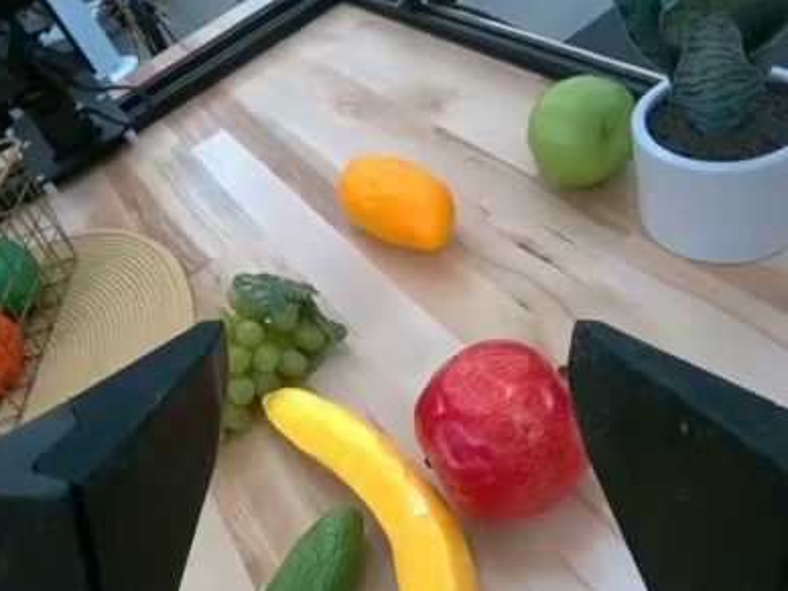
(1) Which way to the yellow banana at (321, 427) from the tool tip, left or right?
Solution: left
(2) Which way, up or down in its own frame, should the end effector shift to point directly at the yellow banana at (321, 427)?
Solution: down
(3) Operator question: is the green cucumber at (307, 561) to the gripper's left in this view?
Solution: yes
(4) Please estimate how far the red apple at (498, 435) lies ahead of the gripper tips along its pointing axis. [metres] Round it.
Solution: about 0.14 metres
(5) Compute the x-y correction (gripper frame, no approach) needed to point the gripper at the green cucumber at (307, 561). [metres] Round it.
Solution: left 0.03 metres, down 0.20 metres
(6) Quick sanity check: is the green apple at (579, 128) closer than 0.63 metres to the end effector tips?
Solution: yes
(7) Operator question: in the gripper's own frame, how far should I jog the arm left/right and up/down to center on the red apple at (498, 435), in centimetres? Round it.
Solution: right 6 centimetres, down 12 centimetres
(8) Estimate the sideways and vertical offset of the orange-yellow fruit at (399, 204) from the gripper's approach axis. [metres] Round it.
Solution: right 0.03 metres, down 0.08 metres
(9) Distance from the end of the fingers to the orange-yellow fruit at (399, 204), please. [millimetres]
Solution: about 342 millimetres
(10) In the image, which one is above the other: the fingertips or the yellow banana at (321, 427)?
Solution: the fingertips
